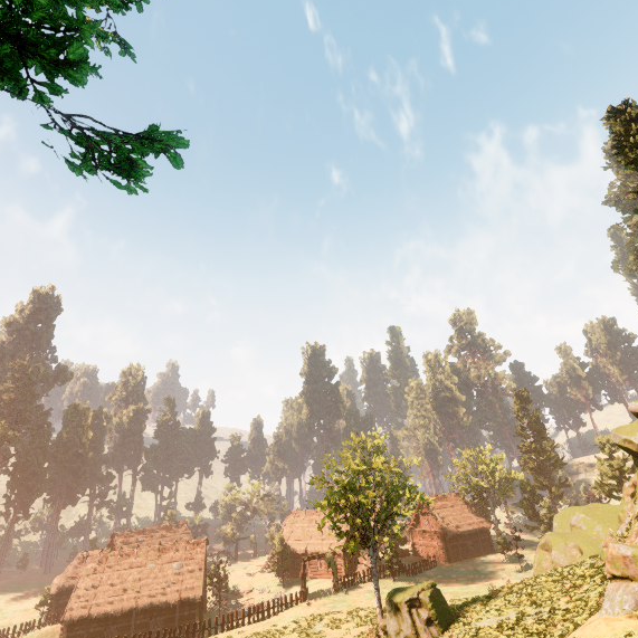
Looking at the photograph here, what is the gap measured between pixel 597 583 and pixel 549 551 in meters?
13.7

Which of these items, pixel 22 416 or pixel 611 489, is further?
pixel 22 416

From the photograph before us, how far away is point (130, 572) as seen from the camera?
38.2 m

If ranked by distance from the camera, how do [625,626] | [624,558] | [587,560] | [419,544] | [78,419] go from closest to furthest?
1. [625,626]
2. [624,558]
3. [587,560]
4. [419,544]
5. [78,419]

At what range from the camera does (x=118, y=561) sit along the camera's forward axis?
39.3 m

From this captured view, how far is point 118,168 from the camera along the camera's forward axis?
442cm

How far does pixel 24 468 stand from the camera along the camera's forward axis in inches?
2518

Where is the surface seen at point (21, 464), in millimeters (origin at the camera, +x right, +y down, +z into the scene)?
(-53254, 25954, 64991)

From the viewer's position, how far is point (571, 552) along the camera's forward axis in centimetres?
2492

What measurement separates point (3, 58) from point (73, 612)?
47.6m

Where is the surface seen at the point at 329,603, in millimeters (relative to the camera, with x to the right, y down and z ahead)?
(965, 26571, 33814)

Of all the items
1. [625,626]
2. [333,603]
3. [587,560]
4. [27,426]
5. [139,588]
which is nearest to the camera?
[625,626]

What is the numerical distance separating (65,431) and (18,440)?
9.26m

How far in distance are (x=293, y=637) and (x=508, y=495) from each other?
5885cm

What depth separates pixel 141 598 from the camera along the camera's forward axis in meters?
36.2

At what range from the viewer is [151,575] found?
3810 cm

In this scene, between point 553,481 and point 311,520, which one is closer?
point 311,520

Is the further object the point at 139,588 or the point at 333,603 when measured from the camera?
the point at 139,588

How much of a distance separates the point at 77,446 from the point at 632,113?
94.4 meters

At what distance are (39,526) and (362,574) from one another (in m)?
75.0

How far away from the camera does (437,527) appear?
51764mm

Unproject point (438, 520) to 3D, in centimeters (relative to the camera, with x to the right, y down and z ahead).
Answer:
(1717, 2875, 5156)

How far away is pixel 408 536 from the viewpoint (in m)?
64.4
